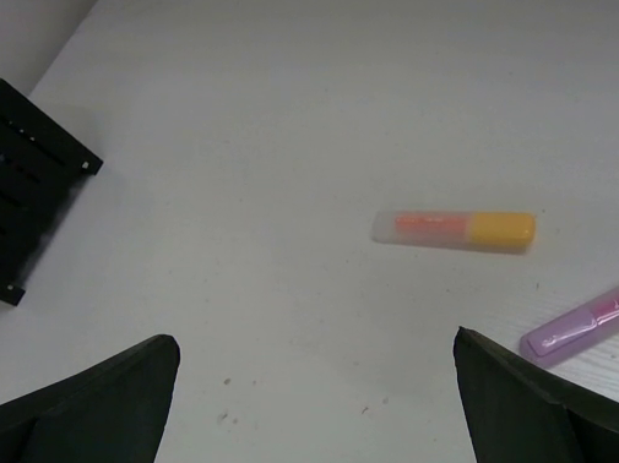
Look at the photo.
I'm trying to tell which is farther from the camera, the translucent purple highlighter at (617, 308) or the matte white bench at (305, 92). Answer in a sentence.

Of the translucent purple highlighter at (617, 308) and the matte white bench at (305, 92), the one with the larger depth is the matte white bench.

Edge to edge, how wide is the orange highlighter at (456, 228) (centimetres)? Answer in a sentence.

A grasp on the orange highlighter at (456, 228) requires a jaw opening of about 2.6 centimetres.

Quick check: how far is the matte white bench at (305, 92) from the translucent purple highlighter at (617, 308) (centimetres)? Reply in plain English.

Straight-line distance, the matte white bench at (305, 92) to the translucent purple highlighter at (617, 308): 34.7 centimetres.

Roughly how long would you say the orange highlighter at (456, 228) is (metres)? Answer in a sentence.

Based on the photo, the length of the orange highlighter at (456, 228) is estimated at 0.120 metres.

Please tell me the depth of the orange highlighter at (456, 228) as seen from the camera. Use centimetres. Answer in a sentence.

The distance from the camera to the orange highlighter at (456, 228) is 34.9 centimetres.

